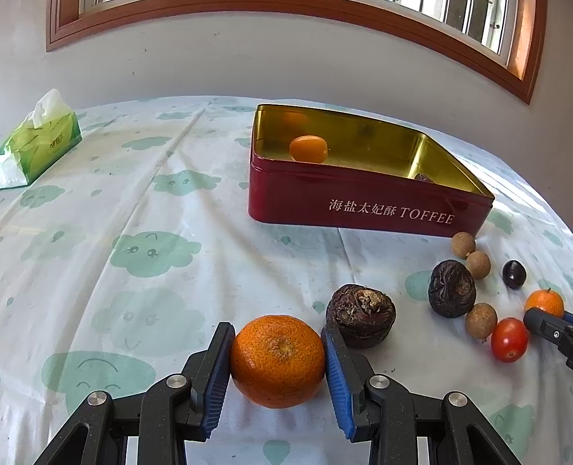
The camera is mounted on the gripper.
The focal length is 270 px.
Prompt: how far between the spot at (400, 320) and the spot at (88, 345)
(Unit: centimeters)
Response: 18.4 centimeters.

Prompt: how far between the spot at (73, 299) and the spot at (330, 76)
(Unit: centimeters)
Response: 69.4 centimeters.

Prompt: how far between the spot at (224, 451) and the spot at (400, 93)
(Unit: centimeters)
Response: 79.0 centimeters.

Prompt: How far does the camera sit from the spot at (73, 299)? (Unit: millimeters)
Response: 128 millimeters.

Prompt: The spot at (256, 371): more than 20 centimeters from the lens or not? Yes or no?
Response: No.

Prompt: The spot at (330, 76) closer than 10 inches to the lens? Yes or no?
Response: No.

